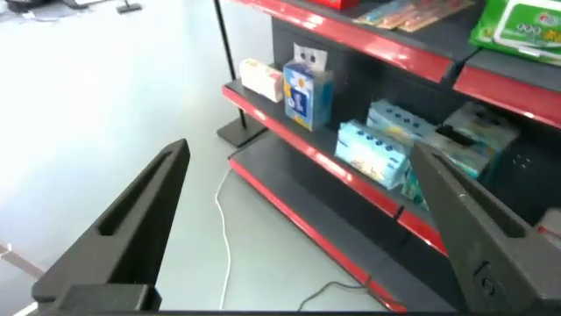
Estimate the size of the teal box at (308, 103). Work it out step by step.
Actual size: about 21.8 cm
Endpoints: (308, 66), (308, 128)
Size in the image = 128 - 66 = 62 px
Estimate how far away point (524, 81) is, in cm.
40.9
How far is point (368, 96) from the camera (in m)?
1.010
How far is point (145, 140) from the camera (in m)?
2.020
